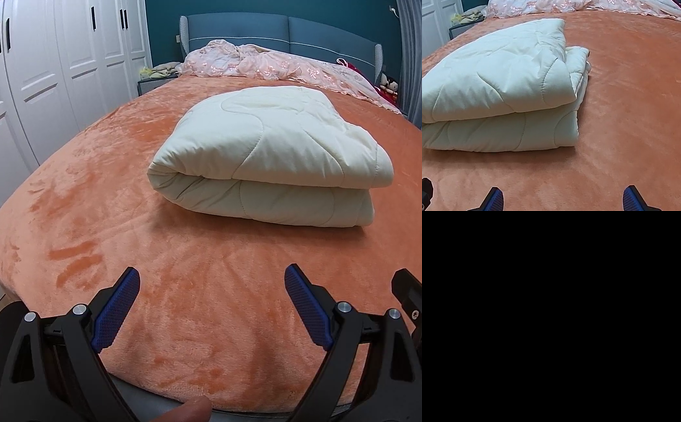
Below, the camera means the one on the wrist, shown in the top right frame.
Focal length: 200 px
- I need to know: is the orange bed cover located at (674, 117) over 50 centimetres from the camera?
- No
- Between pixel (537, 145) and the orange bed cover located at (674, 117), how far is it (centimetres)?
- 20.6 centimetres
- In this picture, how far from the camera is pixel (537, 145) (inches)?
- 8.7 inches
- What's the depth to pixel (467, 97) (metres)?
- 0.195 metres
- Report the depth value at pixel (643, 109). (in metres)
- 0.282 metres
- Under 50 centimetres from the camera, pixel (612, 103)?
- Yes
